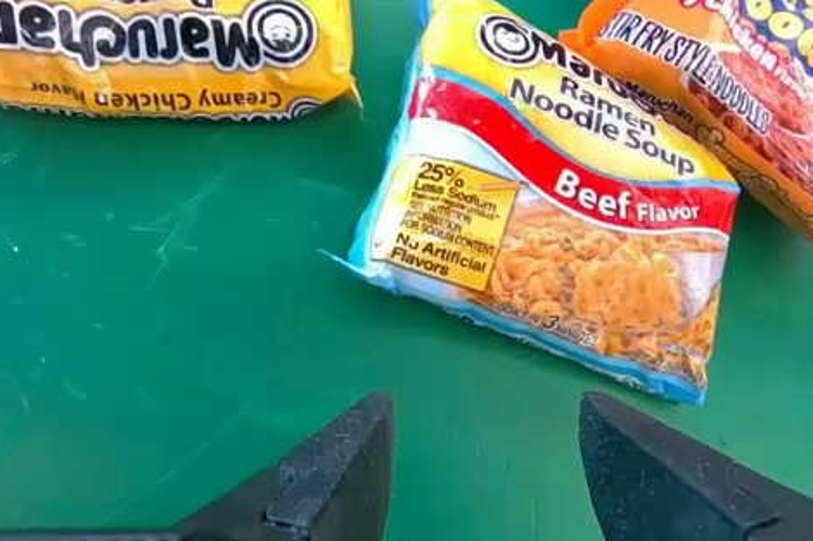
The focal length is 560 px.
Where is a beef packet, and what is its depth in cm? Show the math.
Position in the image: (571, 242)
Opposite edges: (396, 128), (724, 258)
Size in pixels = √((724 - 396)² + (258 - 128)²) = 353 px
True size ≈ 11.9 cm
Distance = focal length × true size / size in pixels = 560 × 11.9 / 353 = 18.9 cm
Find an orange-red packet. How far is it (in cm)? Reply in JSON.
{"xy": [780, 78], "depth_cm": 20.4}
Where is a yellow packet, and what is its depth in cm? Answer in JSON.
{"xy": [121, 44], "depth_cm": 16.8}
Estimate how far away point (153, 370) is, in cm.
17.3
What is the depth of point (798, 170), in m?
0.199
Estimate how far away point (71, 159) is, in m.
0.181
